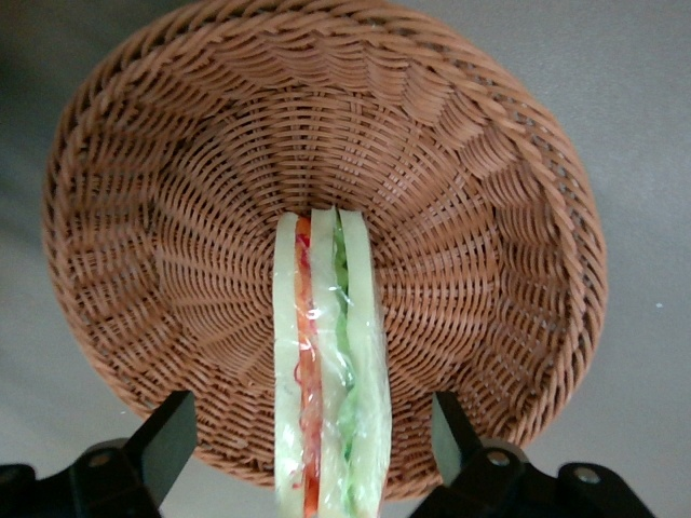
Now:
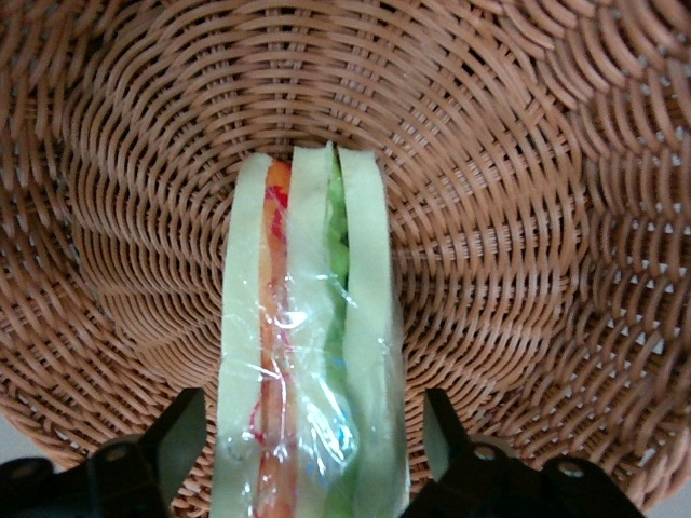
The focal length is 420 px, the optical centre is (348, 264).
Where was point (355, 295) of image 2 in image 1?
[352, 298]
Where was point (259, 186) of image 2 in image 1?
[291, 234]
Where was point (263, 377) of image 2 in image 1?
[301, 348]
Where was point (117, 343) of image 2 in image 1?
[184, 340]
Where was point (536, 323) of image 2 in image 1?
[475, 313]
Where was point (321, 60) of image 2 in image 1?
[326, 155]
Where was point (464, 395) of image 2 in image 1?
[433, 365]
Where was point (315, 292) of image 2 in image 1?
[329, 298]
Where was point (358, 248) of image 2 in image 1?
[353, 270]
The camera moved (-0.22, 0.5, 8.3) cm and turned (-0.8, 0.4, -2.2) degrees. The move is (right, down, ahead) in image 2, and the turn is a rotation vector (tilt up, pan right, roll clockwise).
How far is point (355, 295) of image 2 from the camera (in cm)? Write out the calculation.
In image 1: (352, 298)
Lens distortion: small
With the camera's turn undone = (352, 298) rotated by (0.8, -0.4, 2.2) degrees = (348, 292)
Parallax in x = 348 − 355 = -7 px, too small to triangulate
Depth by eye ≈ 11.9 cm
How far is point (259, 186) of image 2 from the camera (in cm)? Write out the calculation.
In image 1: (291, 234)
Lens distortion: small
With the camera's turn undone = (291, 234) rotated by (0.8, -0.4, 2.2) degrees = (289, 226)
Parallax in y = 226 − 186 = 40 px
Pixels from centre = 226 − 264 = -38 px
Depth = (focal length × move down − pixels from centre × move ahead) / parallax = (420 × 0.5 − (-38) × 8.3) / 40 = (210 − (-315.4)) / 40 = 525.4 / 40 = 13.1 cm
